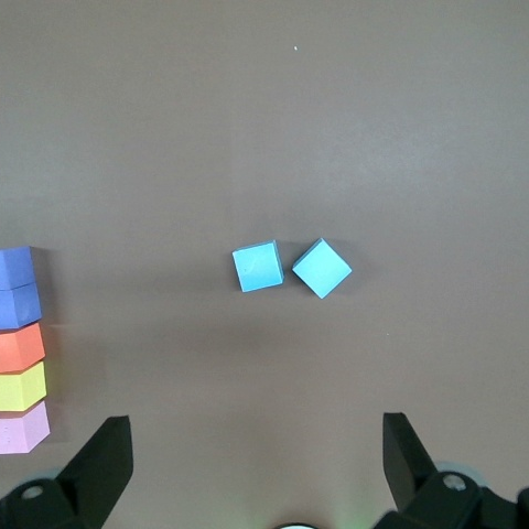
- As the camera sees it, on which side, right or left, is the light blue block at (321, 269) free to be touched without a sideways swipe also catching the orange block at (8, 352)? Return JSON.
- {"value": "right"}
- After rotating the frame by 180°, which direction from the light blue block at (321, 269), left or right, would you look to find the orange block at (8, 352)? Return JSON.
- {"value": "right"}
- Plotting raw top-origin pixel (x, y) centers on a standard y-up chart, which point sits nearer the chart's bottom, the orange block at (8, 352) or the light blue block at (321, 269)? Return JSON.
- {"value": "the light blue block"}
